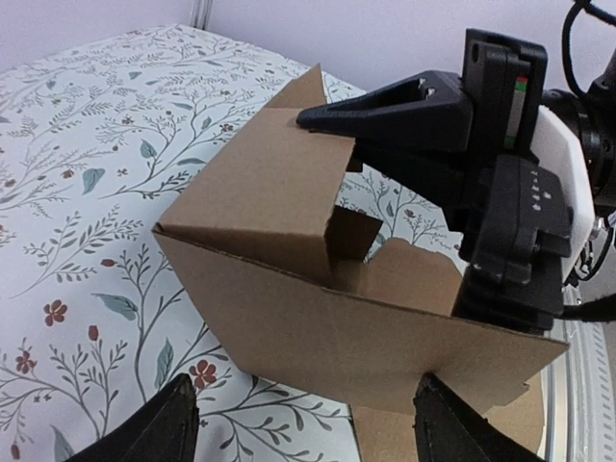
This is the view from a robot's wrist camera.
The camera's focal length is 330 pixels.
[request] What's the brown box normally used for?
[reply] Packing or holding items
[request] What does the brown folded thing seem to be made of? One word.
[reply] Cardboard
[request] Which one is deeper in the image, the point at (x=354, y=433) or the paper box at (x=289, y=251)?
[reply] the point at (x=354, y=433)
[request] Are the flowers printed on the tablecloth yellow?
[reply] No, they're reddish.
